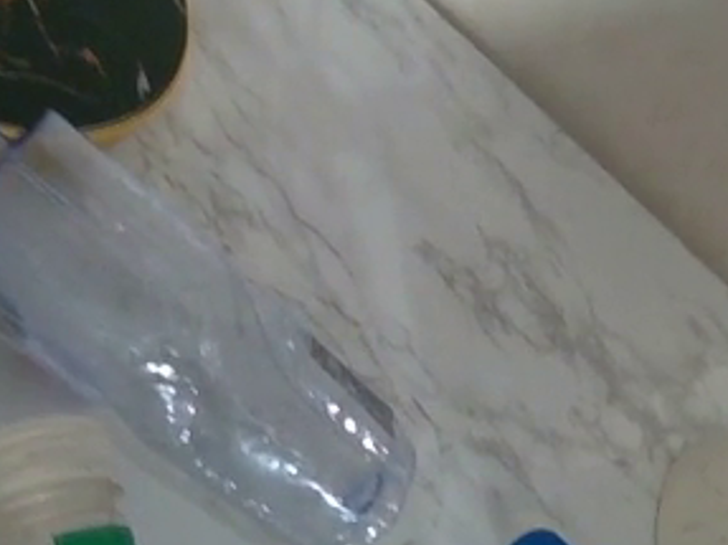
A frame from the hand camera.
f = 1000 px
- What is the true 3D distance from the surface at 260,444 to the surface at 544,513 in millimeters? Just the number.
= 196
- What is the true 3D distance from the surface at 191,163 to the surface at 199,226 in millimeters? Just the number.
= 26
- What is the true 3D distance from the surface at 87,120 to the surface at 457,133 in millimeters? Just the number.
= 241
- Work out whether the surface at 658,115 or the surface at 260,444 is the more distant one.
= surface at 658,115
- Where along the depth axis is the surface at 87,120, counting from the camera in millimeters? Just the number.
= 317
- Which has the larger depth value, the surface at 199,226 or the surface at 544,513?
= surface at 544,513
